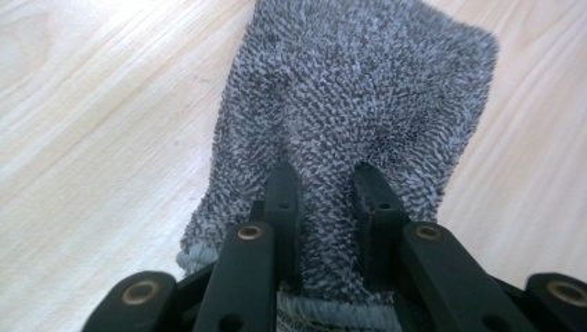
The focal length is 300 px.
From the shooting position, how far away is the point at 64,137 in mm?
124

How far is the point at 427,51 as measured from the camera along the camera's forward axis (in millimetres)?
120

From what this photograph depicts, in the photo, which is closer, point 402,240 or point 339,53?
point 402,240

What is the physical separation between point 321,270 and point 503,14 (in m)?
0.169

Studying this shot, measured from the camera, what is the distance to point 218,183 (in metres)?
0.093

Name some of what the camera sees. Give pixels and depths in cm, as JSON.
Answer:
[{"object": "cloth", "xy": [360, 109], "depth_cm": 10.1}]

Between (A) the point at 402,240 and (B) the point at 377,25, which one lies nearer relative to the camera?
(A) the point at 402,240

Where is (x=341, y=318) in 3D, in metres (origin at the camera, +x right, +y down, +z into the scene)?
(0.013, 0.041, 0.080)

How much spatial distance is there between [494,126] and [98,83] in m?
0.181

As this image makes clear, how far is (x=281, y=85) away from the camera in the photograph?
11.0 cm

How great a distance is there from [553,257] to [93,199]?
18.6 centimetres

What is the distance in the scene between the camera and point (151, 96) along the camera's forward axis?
0.434ft

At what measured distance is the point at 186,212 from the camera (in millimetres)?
118

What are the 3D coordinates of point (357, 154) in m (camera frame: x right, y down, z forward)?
(0.021, -0.004, 0.097)

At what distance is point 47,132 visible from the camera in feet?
0.408

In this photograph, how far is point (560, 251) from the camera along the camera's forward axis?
12.3 cm
